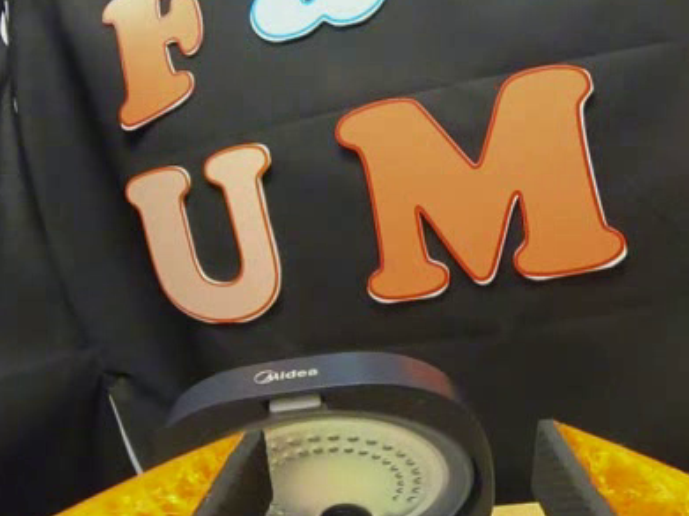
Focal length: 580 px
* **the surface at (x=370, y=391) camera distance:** 0.31m.
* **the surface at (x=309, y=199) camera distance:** 0.81m.
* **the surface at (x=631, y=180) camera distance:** 0.65m.
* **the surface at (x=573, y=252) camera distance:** 0.68m.
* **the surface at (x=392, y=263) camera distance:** 0.77m.
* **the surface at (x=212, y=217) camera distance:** 0.89m.
